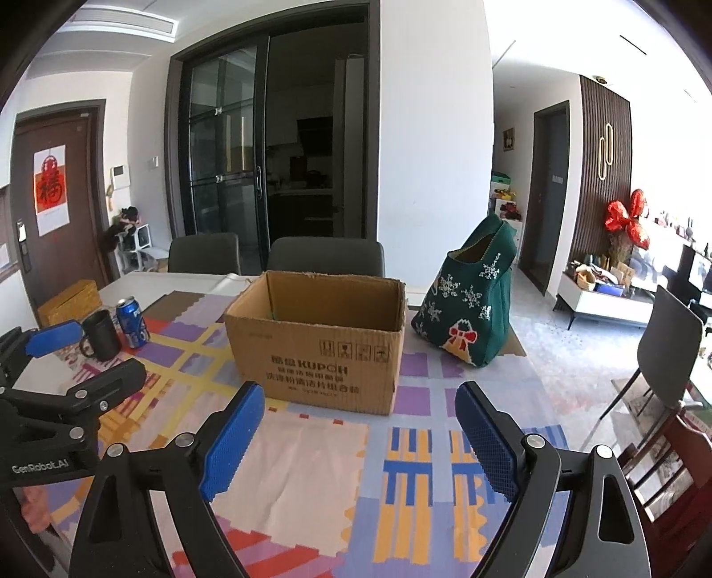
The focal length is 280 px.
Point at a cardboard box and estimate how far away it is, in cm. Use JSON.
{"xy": [320, 340], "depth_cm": 31.8}
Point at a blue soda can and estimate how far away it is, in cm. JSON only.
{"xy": [129, 315], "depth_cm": 44.0}
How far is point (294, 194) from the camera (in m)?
3.35
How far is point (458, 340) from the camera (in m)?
0.45
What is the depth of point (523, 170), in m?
2.90
